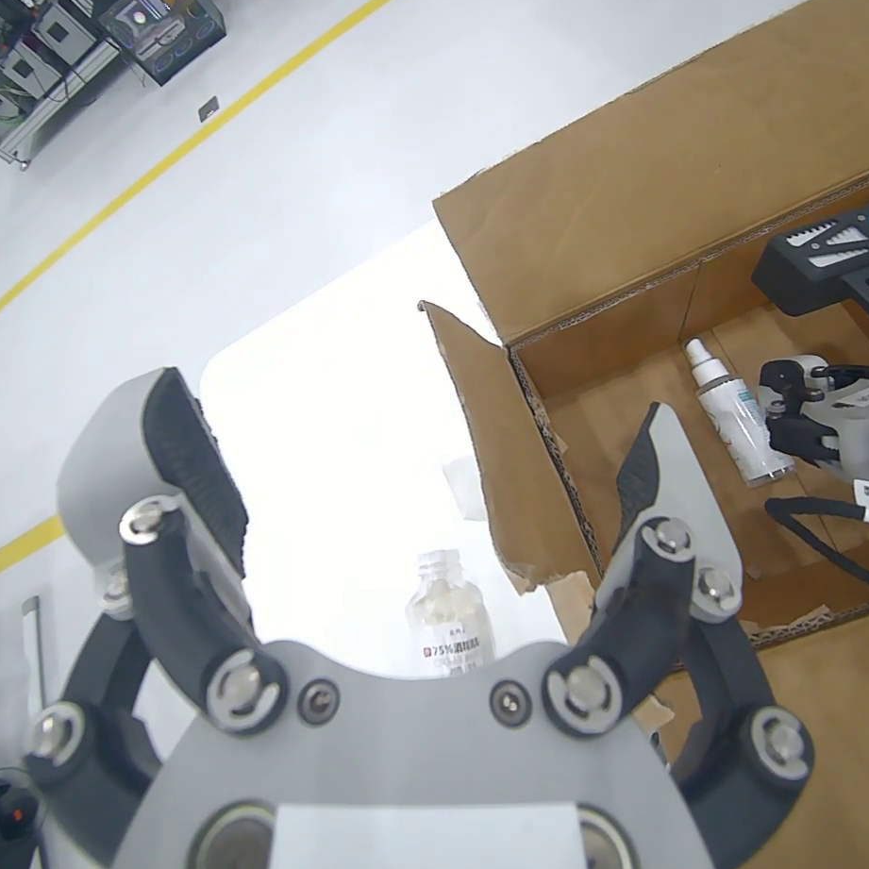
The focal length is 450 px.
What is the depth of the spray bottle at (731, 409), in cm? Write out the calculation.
Physical size ≈ 13.8 cm
Edge pixels: (689, 340), (773, 478)
Apparent size = √((773 - 689)² + (478 - 340)²) = 162 px
Distance = focal length · physical size / apparent size = 450 · 13.8 / 162 = 38.3 cm
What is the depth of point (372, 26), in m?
1.823
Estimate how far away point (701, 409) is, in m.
0.420
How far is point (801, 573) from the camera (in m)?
0.340
